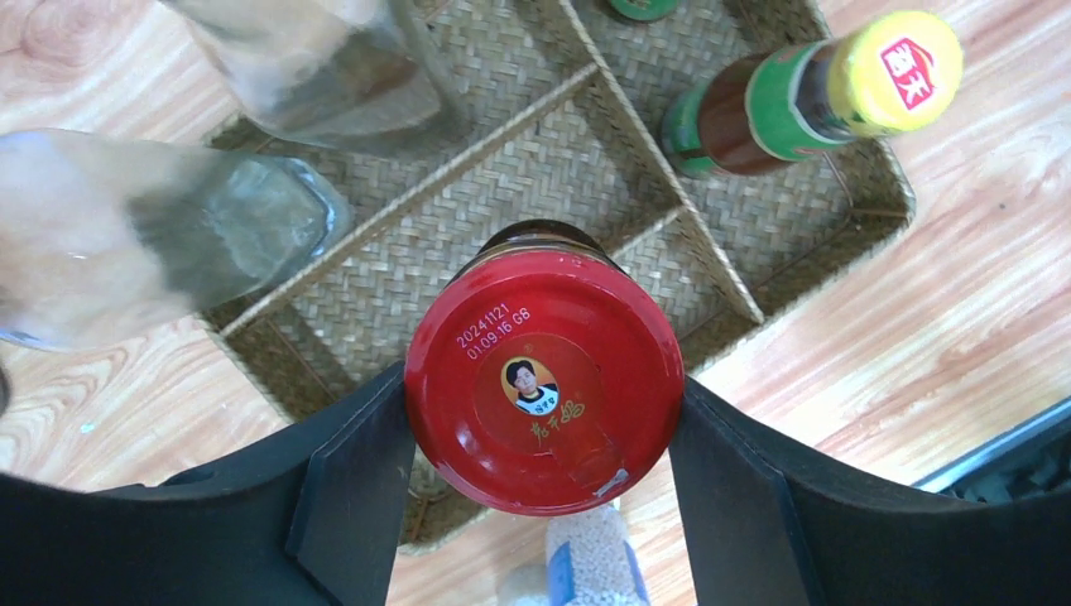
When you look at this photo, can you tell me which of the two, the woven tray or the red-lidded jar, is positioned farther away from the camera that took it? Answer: woven tray
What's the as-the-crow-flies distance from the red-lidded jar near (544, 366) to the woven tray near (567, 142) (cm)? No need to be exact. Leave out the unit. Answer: 24
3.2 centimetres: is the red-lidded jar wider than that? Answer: Yes.
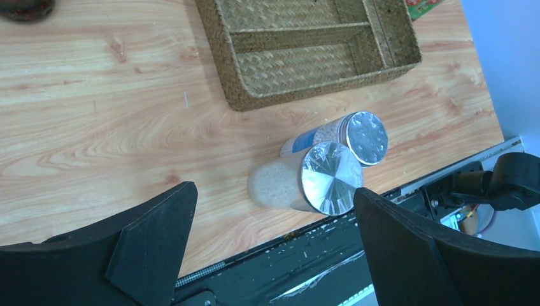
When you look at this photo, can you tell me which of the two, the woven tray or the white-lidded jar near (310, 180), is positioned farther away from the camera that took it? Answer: woven tray
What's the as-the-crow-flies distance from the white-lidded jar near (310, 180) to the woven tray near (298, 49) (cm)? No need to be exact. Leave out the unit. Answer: 28
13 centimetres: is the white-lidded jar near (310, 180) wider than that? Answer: No.
